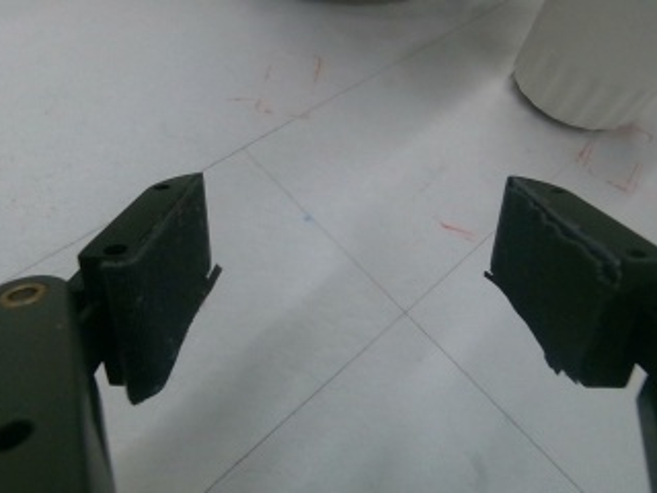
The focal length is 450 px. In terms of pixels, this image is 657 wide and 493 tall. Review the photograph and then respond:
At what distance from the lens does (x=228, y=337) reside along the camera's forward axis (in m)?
0.144

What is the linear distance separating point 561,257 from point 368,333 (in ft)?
0.255

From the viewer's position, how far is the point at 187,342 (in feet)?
0.465

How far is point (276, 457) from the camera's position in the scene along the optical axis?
128 millimetres

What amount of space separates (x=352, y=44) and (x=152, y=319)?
0.188 m

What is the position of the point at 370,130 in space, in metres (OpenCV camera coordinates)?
(0.018, -0.051, 0.197)

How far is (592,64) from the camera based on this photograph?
179mm

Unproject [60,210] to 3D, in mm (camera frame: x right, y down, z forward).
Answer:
(-98, -13, 160)

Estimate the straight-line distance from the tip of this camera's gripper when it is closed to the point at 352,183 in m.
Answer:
0.077

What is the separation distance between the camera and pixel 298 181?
0.179m

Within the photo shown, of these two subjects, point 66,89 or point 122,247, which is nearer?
point 122,247

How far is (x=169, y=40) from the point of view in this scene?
0.699 feet

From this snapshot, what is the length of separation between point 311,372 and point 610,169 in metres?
0.160

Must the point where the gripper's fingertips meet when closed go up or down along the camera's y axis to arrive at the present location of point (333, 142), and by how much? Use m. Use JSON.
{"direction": "up", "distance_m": 0.040}

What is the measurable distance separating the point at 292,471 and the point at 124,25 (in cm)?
21.3

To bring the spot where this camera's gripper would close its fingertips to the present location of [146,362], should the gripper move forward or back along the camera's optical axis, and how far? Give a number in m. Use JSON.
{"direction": "back", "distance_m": 0.025}

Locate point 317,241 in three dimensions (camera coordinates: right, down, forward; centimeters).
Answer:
(-0.4, -0.2, 16.6)

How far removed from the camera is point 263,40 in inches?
8.63

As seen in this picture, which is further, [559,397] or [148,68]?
[148,68]

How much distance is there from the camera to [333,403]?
0.137m

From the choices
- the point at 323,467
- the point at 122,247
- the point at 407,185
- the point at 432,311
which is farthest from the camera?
the point at 407,185

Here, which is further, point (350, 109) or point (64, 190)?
point (350, 109)

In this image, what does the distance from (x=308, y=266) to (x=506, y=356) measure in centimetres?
7.4

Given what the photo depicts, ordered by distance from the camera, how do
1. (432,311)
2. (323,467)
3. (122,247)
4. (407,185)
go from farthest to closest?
(407,185) → (432,311) → (323,467) → (122,247)

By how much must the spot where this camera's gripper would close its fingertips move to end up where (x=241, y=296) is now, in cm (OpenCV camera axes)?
(-3.3, 2.2, 4.4)

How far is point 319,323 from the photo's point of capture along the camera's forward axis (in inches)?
5.91

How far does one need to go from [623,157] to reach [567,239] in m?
0.154
